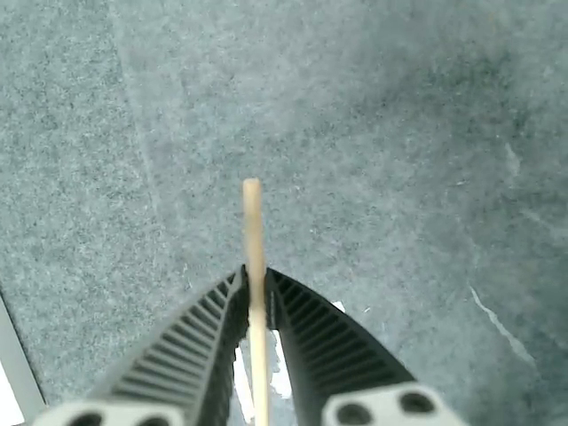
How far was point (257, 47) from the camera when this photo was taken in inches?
10.24

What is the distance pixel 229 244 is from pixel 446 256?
0.142 metres

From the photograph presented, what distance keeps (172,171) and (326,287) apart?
0.133m

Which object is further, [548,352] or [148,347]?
[548,352]

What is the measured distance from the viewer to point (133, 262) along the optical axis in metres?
0.293

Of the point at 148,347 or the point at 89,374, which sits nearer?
the point at 148,347

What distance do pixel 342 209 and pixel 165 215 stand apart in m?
0.124

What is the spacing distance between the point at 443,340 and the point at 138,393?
22.6cm

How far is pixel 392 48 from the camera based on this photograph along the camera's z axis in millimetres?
245

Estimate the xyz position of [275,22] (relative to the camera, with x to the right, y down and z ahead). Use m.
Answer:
(-0.005, -0.122, 0.256)

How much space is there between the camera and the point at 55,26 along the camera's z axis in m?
0.287

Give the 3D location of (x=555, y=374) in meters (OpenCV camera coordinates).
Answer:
(0.168, 0.099, 0.246)

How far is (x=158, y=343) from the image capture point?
3.63 inches

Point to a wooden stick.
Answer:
(253,223)

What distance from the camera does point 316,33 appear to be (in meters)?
0.252

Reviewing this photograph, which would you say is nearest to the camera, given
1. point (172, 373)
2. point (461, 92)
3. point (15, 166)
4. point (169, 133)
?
point (172, 373)

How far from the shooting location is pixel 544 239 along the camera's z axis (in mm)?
240

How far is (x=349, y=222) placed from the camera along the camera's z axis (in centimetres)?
26.0
